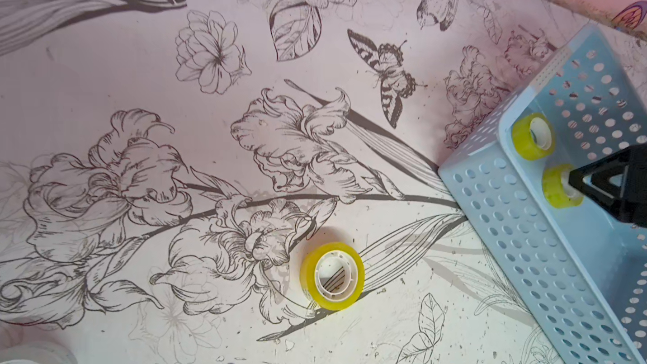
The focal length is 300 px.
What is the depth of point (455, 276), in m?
0.291
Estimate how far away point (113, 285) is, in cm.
19.2
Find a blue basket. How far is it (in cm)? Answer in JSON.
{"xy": [641, 268], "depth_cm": 36.5}
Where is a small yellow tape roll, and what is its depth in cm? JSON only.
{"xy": [333, 271], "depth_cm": 24.7}
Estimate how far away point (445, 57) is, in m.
0.332
